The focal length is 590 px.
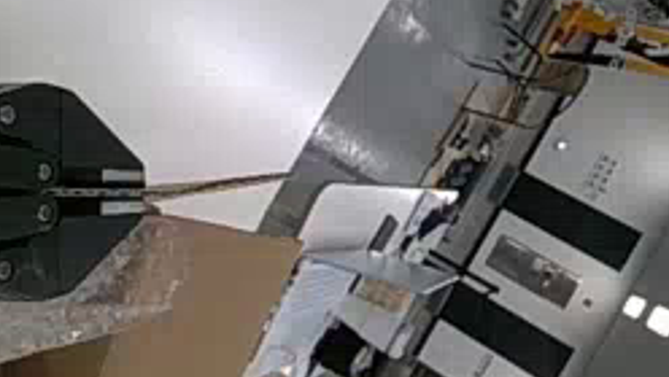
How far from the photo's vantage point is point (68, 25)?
0.980 feet

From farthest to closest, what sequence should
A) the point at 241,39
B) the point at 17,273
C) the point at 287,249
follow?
the point at 241,39
the point at 287,249
the point at 17,273

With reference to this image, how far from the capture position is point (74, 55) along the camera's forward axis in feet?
1.016

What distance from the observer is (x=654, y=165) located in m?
8.896

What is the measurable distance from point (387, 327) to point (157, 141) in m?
1.111

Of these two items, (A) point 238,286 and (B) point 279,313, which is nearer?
(A) point 238,286

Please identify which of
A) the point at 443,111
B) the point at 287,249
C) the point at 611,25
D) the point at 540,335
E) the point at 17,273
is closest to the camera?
the point at 17,273

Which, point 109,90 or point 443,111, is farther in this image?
point 443,111

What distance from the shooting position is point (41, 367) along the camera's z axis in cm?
25.3

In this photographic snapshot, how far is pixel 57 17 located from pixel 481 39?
13.086 ft

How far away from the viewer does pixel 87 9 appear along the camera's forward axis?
0.994ft

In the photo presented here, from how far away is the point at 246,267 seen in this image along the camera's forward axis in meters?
0.244

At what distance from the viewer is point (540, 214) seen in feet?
31.065

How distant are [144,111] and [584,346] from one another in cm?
992.5

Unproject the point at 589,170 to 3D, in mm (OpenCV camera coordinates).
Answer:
(4167, -286, 9230)

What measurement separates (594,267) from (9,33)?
9.939 meters

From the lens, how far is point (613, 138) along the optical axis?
912.5cm

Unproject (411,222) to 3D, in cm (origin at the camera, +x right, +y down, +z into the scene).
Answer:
(22.0, 9.6, 163.9)

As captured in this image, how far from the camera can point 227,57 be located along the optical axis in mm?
415

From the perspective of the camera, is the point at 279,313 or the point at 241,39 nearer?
the point at 241,39

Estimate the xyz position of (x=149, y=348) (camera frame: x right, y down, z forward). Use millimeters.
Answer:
(-75, 66, 245)

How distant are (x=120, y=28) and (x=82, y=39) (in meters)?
0.023

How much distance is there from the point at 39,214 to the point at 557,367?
33.213ft
